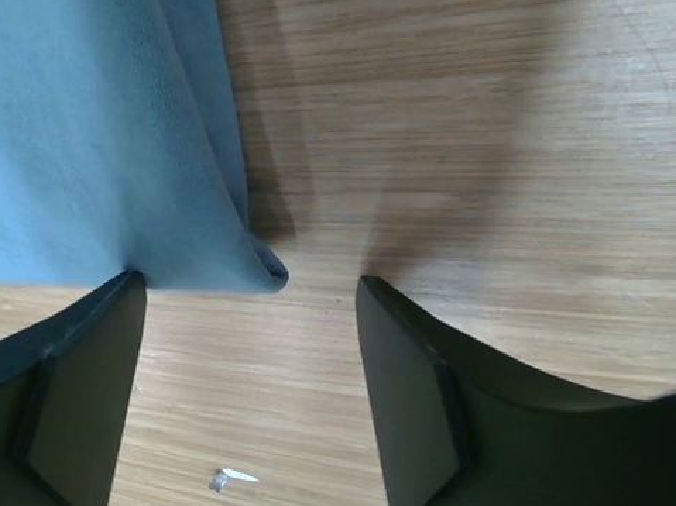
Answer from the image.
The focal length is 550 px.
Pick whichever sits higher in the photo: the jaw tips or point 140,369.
The jaw tips

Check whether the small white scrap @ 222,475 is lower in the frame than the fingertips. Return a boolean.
True

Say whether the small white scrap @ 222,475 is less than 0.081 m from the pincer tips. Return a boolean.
False

